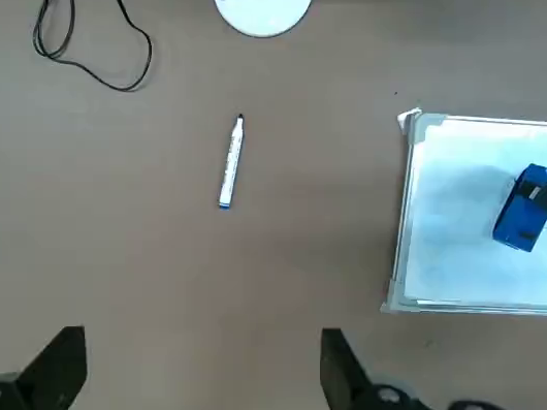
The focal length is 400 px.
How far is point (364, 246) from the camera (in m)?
0.60
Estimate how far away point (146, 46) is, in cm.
55.5
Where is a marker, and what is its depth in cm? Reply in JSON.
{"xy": [231, 159], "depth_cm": 57.3}
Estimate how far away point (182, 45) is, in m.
0.56
